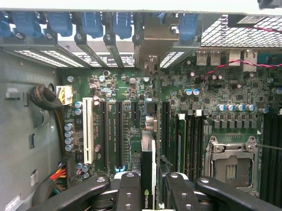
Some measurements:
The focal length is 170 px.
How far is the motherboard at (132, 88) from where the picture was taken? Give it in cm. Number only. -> 23.2
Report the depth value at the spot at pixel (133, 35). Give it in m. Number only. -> 0.121
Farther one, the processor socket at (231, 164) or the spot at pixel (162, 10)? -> processor socket at (231, 164)
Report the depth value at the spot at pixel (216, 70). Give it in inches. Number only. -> 9.1
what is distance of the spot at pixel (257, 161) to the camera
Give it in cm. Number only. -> 24.4
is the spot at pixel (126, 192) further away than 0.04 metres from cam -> Yep
